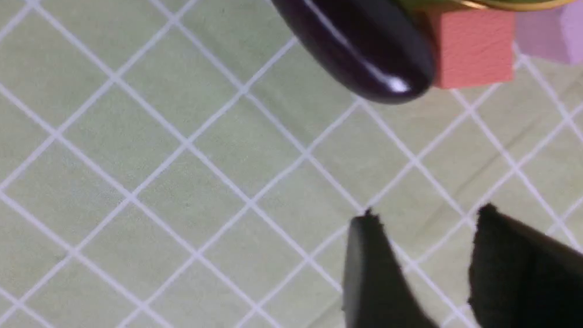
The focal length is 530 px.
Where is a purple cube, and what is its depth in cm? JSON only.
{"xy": [548, 37], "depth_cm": 25.4}
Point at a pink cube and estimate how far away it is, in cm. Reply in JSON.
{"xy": [472, 55], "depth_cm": 24.0}
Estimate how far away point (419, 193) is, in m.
0.29
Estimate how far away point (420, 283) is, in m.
0.31
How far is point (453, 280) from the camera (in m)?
0.31
